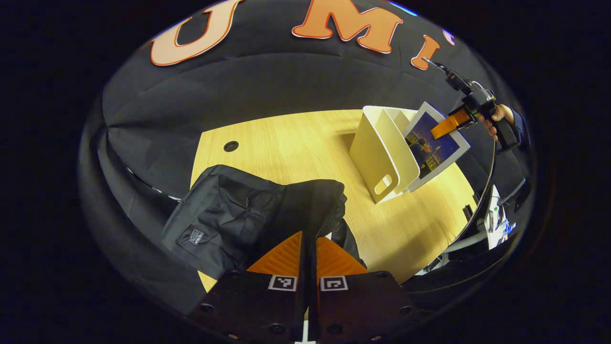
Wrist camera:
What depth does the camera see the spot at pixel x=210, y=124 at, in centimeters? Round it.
about 50 centimetres
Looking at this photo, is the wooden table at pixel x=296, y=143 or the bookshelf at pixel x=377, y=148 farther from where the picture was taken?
the wooden table
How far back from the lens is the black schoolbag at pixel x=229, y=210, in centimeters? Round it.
about 30 centimetres
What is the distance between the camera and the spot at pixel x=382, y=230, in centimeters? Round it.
about 36 centimetres
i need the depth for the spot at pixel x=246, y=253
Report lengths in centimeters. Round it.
about 26 centimetres
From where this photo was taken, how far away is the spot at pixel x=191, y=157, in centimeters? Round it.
about 59 centimetres
